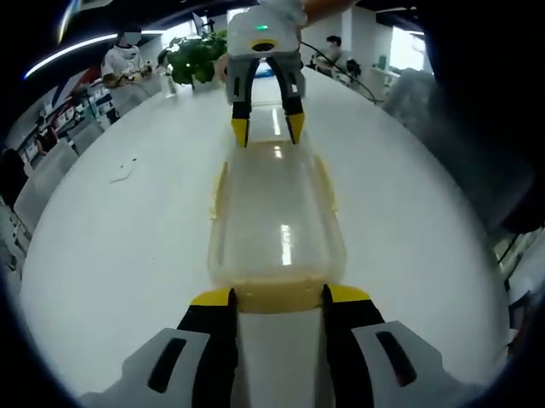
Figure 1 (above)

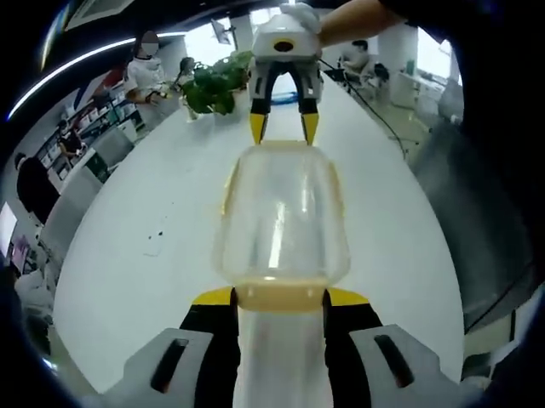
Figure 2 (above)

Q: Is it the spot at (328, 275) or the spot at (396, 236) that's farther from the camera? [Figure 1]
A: It's the spot at (396, 236).
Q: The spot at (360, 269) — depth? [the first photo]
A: The depth is 5.0 in.
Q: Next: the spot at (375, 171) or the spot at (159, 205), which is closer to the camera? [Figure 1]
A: The spot at (159, 205).
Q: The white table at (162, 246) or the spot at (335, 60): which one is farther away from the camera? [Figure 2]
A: Farther: the spot at (335, 60)
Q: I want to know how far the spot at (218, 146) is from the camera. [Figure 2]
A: Its depth is about 20.7 in.
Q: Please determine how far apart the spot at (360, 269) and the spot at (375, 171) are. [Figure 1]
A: The distance is about 5.5 in.
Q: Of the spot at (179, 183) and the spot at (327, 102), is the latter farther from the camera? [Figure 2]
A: yes
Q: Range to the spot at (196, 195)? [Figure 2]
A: 15.2 in or so.
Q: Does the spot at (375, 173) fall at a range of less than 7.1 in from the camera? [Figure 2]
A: no
